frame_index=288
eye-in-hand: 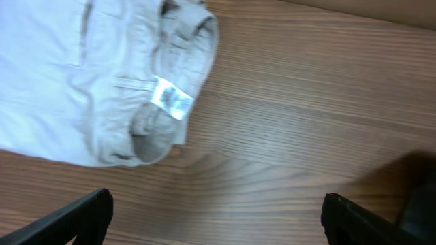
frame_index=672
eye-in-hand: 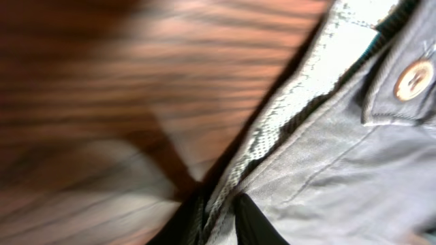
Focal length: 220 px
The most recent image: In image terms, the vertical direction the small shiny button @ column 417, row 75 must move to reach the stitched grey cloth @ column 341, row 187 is down.
